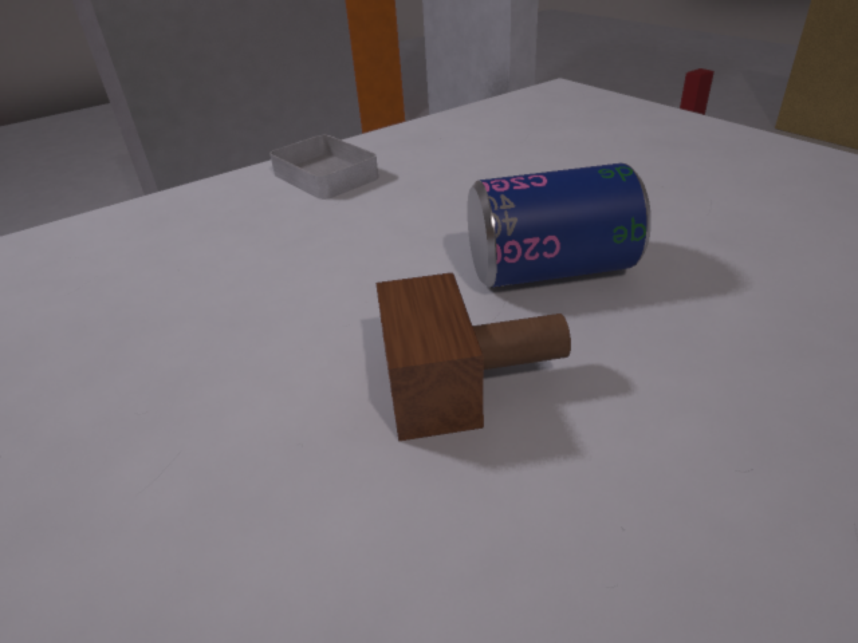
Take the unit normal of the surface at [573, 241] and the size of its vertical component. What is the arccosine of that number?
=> 80 deg.
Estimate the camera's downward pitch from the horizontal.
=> 37 deg.
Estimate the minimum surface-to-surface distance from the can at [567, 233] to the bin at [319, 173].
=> 17 centimetres.
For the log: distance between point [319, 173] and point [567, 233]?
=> 32 centimetres.
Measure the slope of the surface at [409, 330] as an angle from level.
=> 0 deg.
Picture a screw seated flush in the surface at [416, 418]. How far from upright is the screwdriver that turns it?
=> 90 deg.
